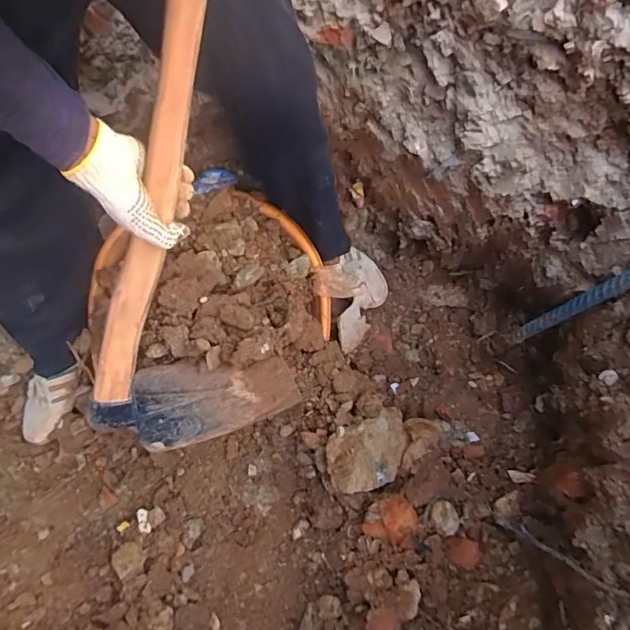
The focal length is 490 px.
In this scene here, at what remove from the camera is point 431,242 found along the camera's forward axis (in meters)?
0.921

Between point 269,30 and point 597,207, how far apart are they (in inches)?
19.39

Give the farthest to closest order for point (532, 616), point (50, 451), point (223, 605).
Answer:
point (50, 451)
point (223, 605)
point (532, 616)

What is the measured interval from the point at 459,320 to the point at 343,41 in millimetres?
578

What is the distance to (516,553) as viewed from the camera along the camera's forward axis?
0.804 m

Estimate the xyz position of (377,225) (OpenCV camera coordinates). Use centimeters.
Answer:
(13.0, -18.7, 102.2)

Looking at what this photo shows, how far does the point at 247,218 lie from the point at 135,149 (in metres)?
0.387

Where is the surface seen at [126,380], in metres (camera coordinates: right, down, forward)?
(-0.246, 0.086, 0.636)

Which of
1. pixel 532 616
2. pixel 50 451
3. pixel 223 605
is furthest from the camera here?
pixel 50 451

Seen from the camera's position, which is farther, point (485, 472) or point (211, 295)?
point (485, 472)

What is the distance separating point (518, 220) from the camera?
77.8 centimetres

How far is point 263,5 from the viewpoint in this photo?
1.770 feet

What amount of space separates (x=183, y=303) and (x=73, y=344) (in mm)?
248

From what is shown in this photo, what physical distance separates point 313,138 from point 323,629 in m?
0.777

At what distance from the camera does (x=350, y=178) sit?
3.100 feet

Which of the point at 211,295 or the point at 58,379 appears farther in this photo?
the point at 58,379

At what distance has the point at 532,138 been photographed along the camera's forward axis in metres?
0.684

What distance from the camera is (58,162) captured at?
0.476 m

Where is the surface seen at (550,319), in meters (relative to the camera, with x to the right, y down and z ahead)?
(0.383, 0.007, 0.794)

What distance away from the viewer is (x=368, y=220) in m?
1.021

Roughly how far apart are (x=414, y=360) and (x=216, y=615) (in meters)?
0.588

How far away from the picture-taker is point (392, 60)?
0.713 m
